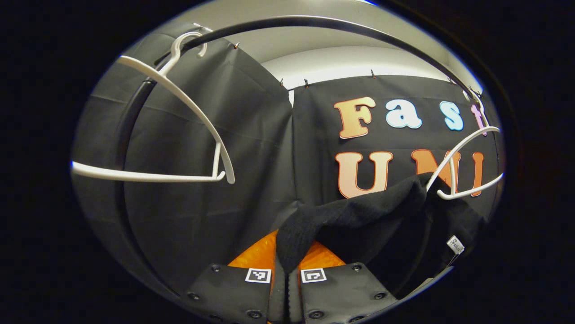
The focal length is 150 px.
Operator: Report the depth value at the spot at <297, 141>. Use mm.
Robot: 1001 mm
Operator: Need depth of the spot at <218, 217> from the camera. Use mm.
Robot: 520 mm
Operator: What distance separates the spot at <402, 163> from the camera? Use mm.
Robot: 582 mm
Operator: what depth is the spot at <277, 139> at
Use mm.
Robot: 894 mm
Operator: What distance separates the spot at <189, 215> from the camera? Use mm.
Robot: 408 mm
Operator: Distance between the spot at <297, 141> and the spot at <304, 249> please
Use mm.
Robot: 942 mm
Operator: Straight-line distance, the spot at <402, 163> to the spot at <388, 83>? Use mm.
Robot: 617 mm
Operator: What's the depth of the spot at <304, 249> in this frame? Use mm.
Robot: 98 mm
